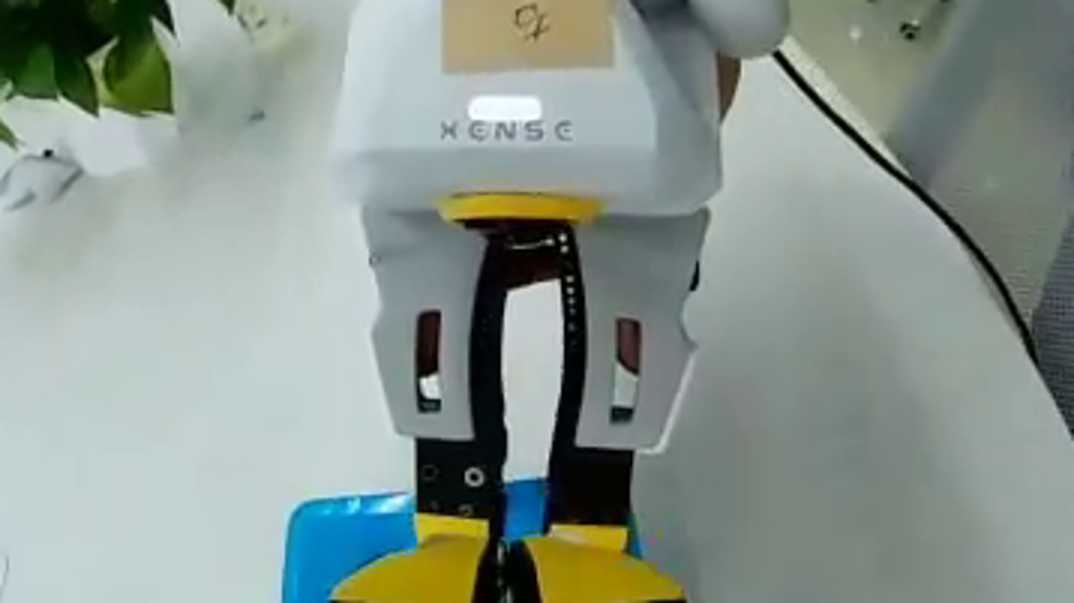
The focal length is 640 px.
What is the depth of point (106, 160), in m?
0.531
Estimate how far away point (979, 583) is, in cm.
17.5
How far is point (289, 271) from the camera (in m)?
0.384
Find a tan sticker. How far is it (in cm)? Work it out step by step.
Pixel: (520, 22)
Endpoints: (441, 29), (611, 22)
Apparent size = √((611 - 441)² + (29 - 22)²) = 170 px
Actual size ≈ 2.5 cm
Distance = focal length × actual size / apparent size = 640 × 2.5 / 170 = 9.4 cm
